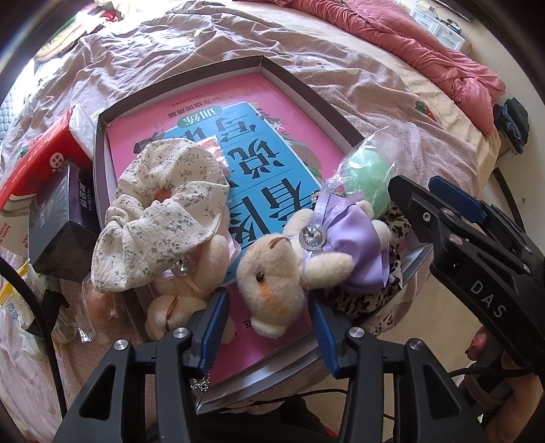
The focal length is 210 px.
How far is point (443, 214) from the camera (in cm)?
8.2
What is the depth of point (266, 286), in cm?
10.8
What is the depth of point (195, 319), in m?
0.089
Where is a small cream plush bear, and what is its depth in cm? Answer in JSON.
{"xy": [273, 283], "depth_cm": 10.8}
